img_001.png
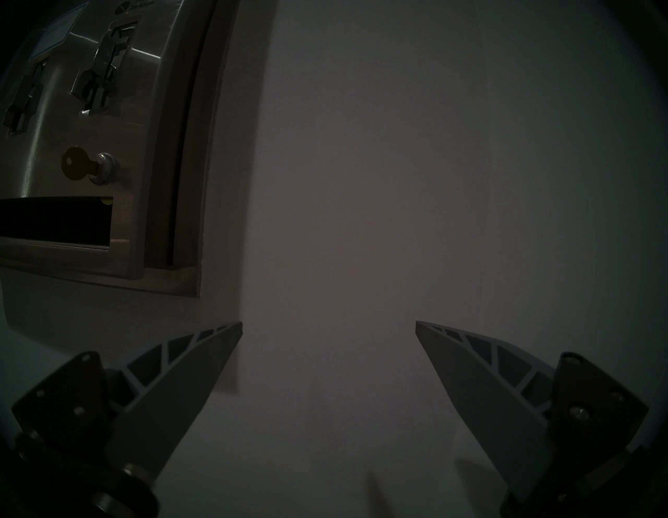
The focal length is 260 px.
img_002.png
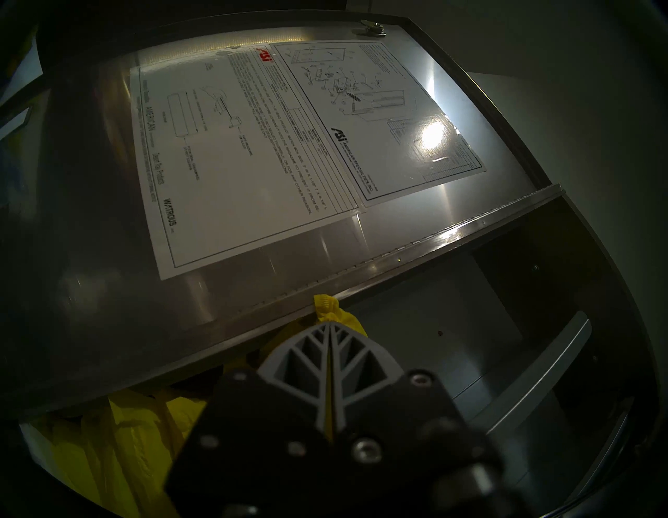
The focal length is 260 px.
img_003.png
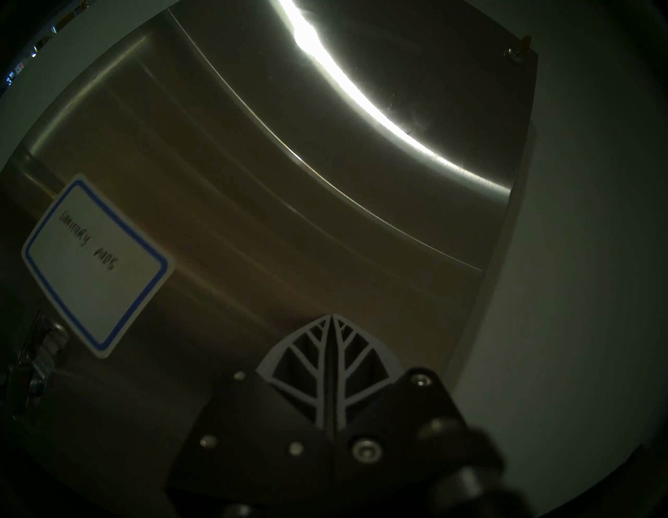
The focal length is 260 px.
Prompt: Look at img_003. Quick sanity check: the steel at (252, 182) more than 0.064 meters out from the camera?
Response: yes

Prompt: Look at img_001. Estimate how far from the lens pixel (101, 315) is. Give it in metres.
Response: 0.206

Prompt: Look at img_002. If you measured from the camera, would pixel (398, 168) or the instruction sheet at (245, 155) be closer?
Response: instruction sheet at (245, 155)

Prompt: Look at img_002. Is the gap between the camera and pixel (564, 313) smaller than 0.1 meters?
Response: no

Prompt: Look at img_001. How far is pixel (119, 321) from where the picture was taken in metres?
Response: 0.207

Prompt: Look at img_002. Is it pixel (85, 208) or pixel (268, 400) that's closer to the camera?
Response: pixel (268, 400)

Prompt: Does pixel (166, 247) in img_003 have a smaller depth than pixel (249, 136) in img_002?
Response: yes

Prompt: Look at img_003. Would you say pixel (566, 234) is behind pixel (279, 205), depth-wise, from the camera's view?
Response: yes

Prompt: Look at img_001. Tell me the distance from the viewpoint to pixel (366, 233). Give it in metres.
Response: 0.216

